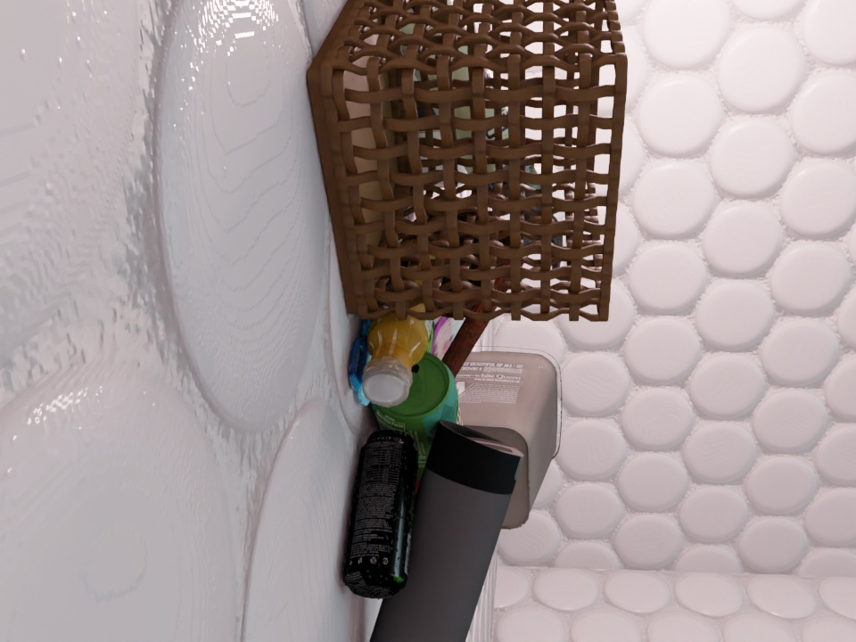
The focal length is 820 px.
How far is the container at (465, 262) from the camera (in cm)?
100.0
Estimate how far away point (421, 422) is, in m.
0.770
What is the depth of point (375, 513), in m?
0.672
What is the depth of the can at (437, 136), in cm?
104.6
